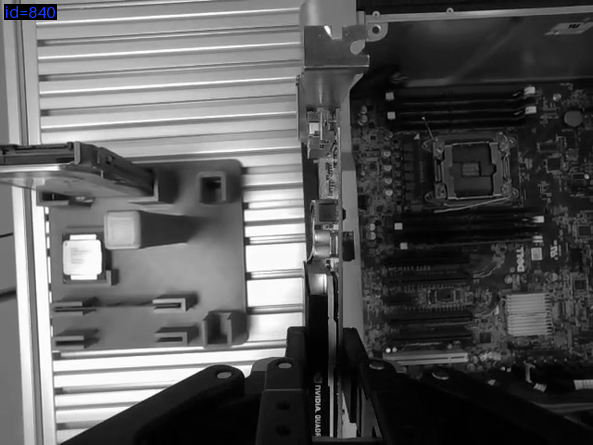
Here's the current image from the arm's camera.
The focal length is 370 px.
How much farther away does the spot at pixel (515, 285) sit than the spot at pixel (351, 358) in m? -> 0.265
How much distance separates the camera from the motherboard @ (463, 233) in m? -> 0.390
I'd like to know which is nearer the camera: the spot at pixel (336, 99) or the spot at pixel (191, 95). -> spot at pixel (336, 99)
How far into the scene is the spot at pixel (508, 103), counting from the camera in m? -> 0.389
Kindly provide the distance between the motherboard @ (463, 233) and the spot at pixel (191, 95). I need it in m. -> 0.338
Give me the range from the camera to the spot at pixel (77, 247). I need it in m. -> 0.391
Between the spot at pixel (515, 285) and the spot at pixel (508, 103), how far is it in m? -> 0.195
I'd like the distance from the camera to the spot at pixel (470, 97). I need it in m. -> 0.389
